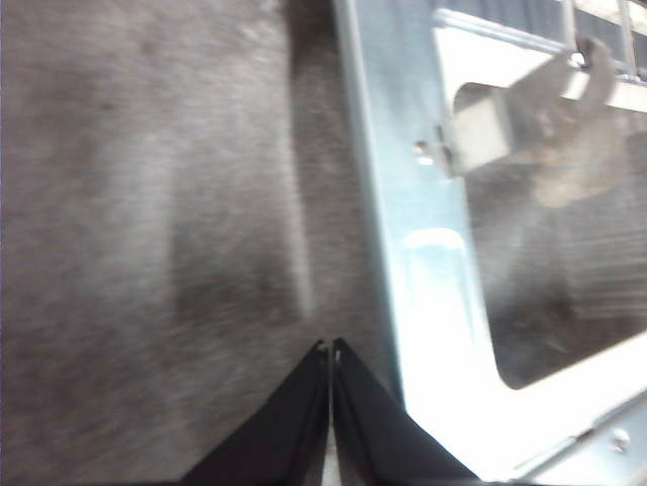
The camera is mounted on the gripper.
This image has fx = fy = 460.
depth of the surface at [41, 285] relative to the surface at [283, 421], how much more about 0.024 m
Report the depth value at the surface at [263, 209]. about 0.137 m
Give me the range from the camera to the surface at [389, 126]. about 0.110 m
Let me check the distance from the surface at [41, 285] to the surface at [222, 206]. about 0.048 m
How far is the surface at [263, 209] from the surface at [389, 126]? about 0.048 m
